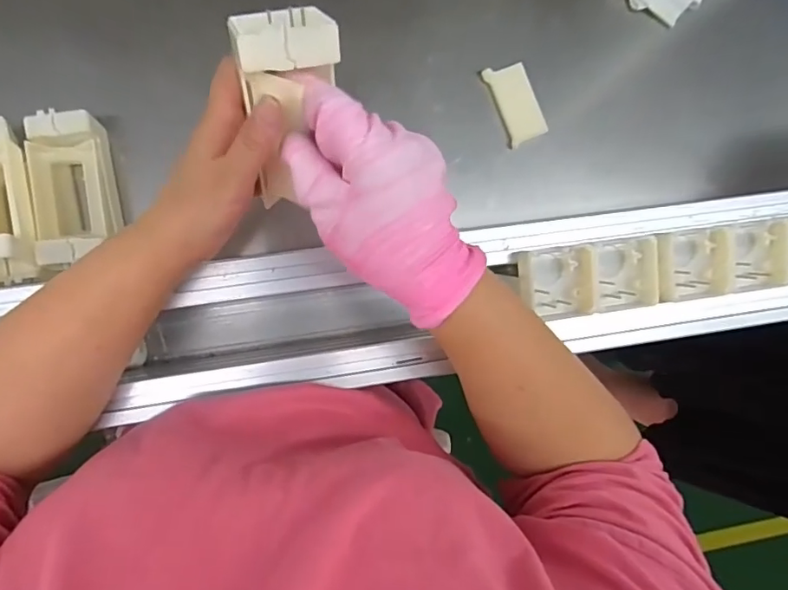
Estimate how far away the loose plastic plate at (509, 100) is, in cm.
51.6
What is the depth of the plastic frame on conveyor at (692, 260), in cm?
40.5
